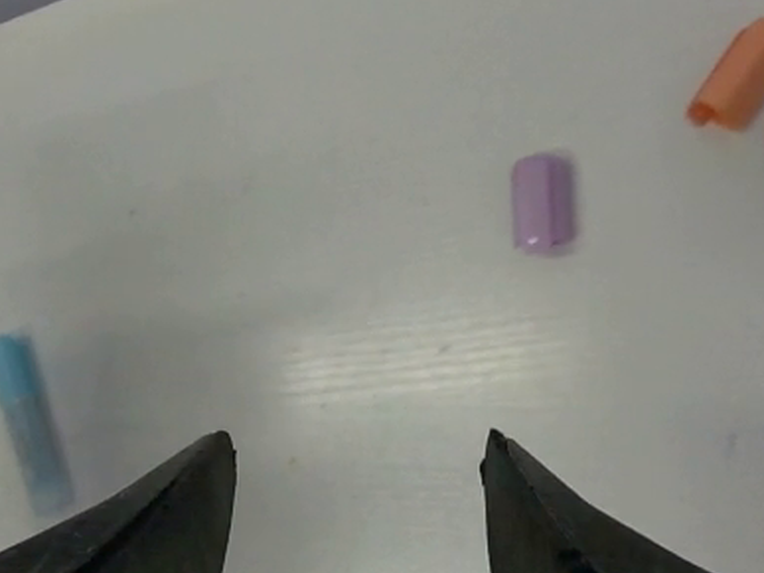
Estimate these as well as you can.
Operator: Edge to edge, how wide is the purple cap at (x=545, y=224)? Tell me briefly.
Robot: The purple cap at (x=545, y=224) measures 1.1 inches across.
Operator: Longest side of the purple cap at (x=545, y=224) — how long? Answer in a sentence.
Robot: Measured end to end, the purple cap at (x=545, y=224) is approximately 1.7 inches.
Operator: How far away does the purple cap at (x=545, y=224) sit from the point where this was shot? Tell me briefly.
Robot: The depth at the purple cap at (x=545, y=224) is 13.4 inches.
